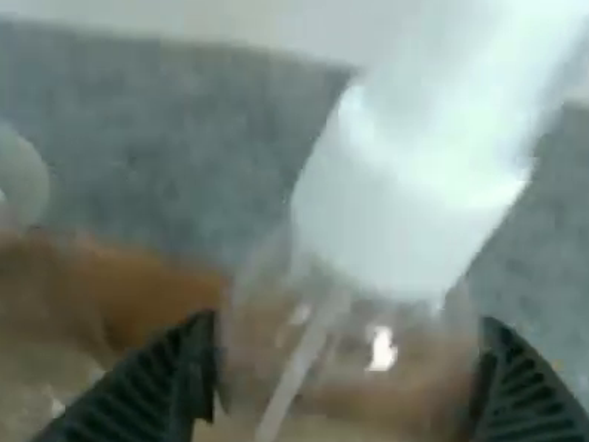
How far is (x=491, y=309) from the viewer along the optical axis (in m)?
0.205

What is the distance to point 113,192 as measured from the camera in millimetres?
227

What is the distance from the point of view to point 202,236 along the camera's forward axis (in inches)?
8.51

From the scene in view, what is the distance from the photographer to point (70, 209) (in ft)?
0.725

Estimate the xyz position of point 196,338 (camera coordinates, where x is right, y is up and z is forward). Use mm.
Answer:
(-17, -20, 116)

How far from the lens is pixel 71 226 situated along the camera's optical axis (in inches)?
8.55

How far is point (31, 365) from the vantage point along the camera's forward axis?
17.6 cm

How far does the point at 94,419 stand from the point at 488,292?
0.146 meters

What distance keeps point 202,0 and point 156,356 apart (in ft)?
0.634

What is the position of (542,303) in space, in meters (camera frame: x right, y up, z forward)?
(0.077, -0.025, 0.208)

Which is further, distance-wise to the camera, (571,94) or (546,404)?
(571,94)

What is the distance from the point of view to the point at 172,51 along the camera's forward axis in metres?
0.276

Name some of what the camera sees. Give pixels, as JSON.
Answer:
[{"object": "capped bottle", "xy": [390, 206]}]

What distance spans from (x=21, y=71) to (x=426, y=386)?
218mm

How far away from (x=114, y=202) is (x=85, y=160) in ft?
0.075

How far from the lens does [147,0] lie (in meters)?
0.272

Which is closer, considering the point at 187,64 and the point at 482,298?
the point at 482,298

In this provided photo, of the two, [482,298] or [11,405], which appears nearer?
[11,405]
